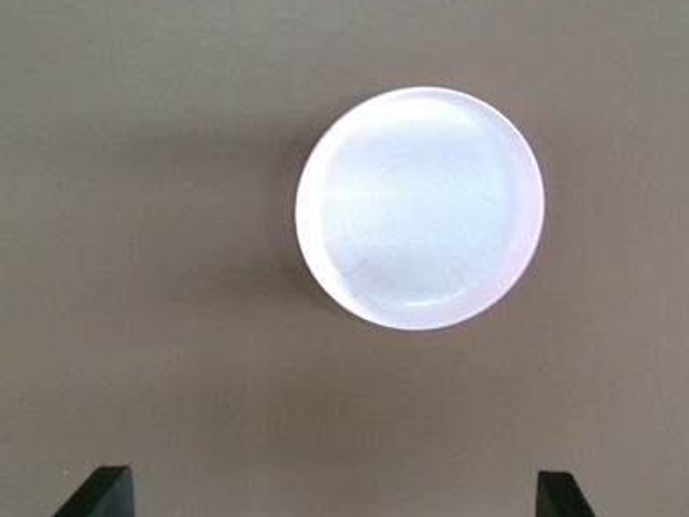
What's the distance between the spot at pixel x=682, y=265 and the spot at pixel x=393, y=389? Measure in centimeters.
Straight line: 26.1cm.
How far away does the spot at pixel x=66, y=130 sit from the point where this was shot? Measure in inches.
I'd estimate 19.3in.
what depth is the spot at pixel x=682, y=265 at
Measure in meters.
The depth is 0.552m.
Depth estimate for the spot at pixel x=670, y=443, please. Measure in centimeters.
That's 60.7cm.
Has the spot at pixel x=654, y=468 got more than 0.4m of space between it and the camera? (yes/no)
yes
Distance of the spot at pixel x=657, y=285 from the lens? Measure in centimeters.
55.7cm, roughly.
